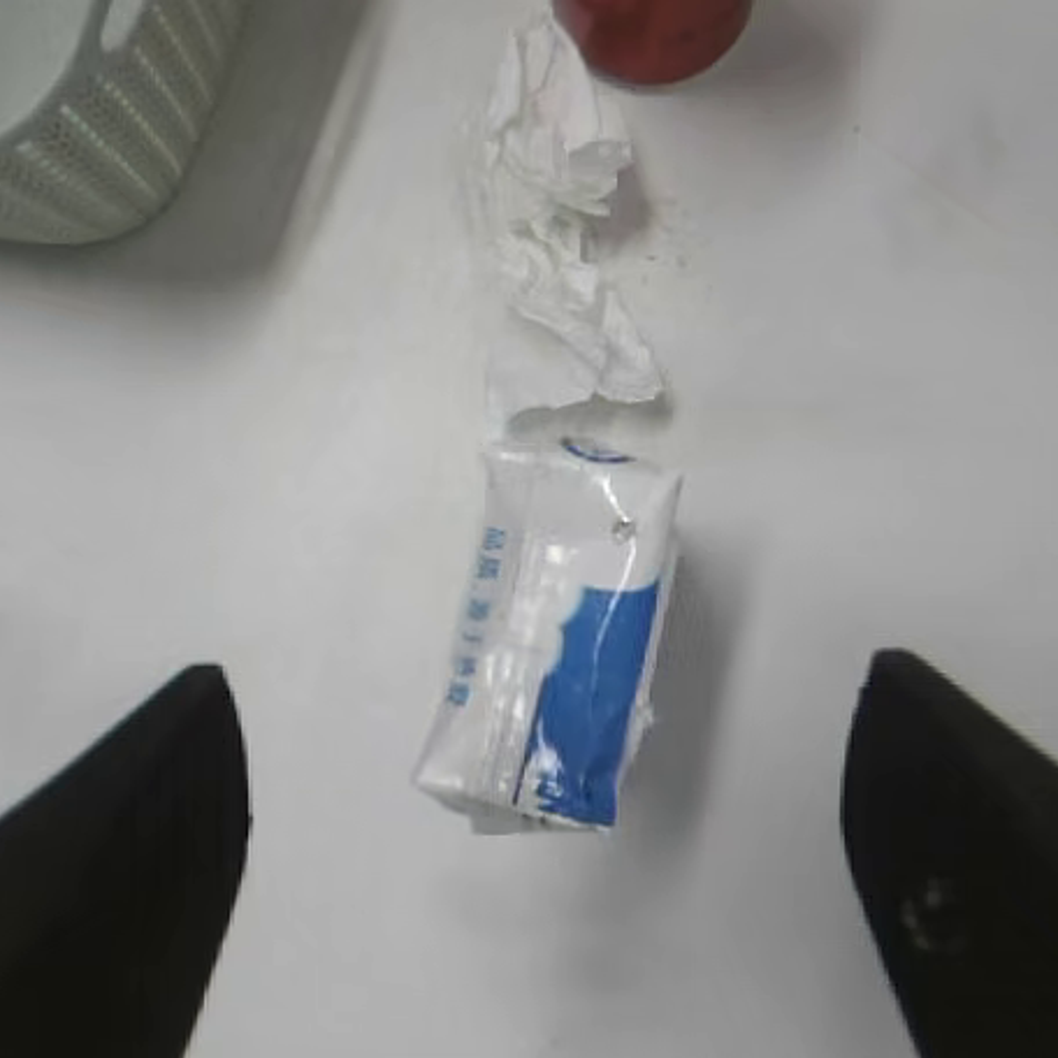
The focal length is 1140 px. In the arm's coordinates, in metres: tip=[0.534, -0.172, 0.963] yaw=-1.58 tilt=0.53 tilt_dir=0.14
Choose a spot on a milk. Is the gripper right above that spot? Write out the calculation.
Milk: pixel (553, 639)
Where the gripper would land: (581, 702)
Gap right in the image ≈ -0.004 m
Gap up in the image ≈ 0.011 m
Image right, in the arm's axes = (cos(yaw), sin(yaw)) = (cos(-1.58), sin(-1.58)) = (-0.009, -1.000)
Image up, in the arm's axes = (-sin(yaw), cos(yaw)) = (1.000, -0.009)
Move = gap right · image right + gap up · image up = -0.004 · (-0.009, -1.000) + 0.011 · (1.000, -0.009) = (0.011, 0.004) m
Target = tip + move = (0.534, -0.172) + (0.011, 0.004) = (0.545, -0.168) m
Distance to move = √(0.011² + 0.004²) = 0.012 m
Lined up (within 0.02 m)? 0.012 < 0.02, so yes
